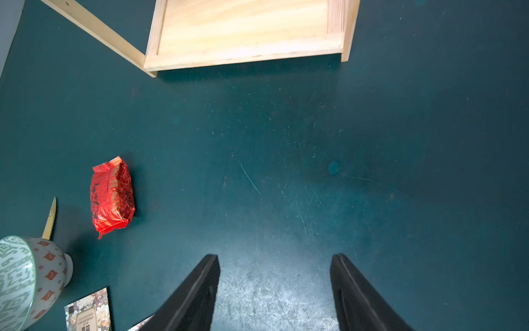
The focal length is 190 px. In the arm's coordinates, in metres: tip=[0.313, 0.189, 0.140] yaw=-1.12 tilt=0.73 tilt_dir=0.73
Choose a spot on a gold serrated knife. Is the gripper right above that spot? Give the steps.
Gold serrated knife: at (50, 229)
Where the gripper would land: (297, 234)
Offset right in the picture ~ -0.403 m
Offset up in the picture ~ -0.007 m (measured parallel to the ground, though from here the point appears above the landing spot)
Picture right, in the arm's axes = (cos(yaw), sin(yaw)) = (cos(-1.12), sin(-1.12)) = (0.436, -0.900)
Picture up, in the arm's axes = (-sin(yaw), cos(yaw)) = (0.900, 0.436)
Move = offset right * picture right + offset up * picture up = -0.403 * (0.436, -0.900) + (-0.007) * (0.900, 0.436) = (-0.182, 0.360) m
Goal = tip + move = (0.313, 0.189) + (-0.182, 0.360) = (0.131, 0.549) m
Distance to move = sqrt((-0.182)**2 + 0.360**2) = 0.403 m
Lined up (within 0.02 m)? 0.403 >= 0.02, so no
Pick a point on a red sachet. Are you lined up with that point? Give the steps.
Red sachet: at (111, 187)
Where the gripper would land: (297, 234)
Offset right in the picture ~ -0.252 m
Offset up in the picture ~ 0.052 m
Picture right, in the arm's axes = (cos(yaw), sin(yaw)) = (cos(-1.12), sin(-1.12)) = (0.436, -0.900)
Picture up, in the arm's axes = (-sin(yaw), cos(yaw)) = (0.900, 0.436)
Move = offset right * picture right + offset up * picture up = -0.252 * (0.436, -0.900) + 0.052 * (0.900, 0.436) = (-0.063, 0.249) m
Goal = tip + move = (0.313, 0.189) + (-0.063, 0.249) = (0.250, 0.438) m
Distance to move = sqrt((-0.063)**2 + 0.249**2) = 0.257 m
Lined up (within 0.02 m)? 0.257 >= 0.02, so no
